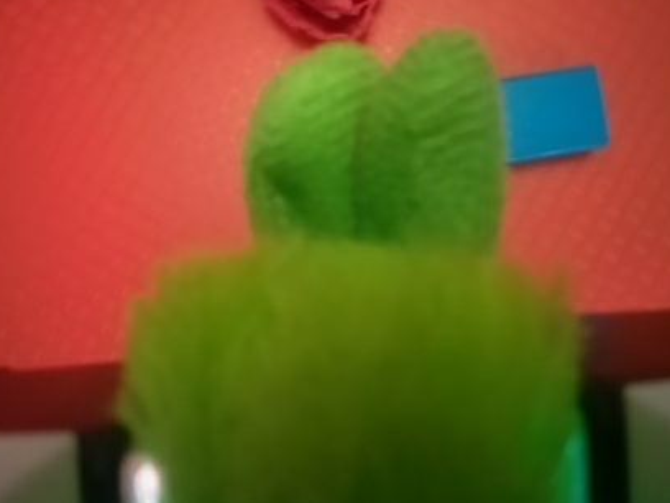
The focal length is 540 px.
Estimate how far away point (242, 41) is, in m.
0.20
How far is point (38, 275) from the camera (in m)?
0.21
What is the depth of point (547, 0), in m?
0.20
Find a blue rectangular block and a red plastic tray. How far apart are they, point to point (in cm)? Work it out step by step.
Blue rectangular block: pixel (555, 107), depth ≈ 19.0 cm
Red plastic tray: pixel (66, 48), depth ≈ 20.6 cm
Difference in the image plane ≈ 18.5 cm
Depth difference = 20.6 - 19.0 = 1.6 cm
Total distance = sqrt(difference in the image plane^2 + depth difference^2) = sqrt(18.5^2 + 1.6^2) = 18.6 cm
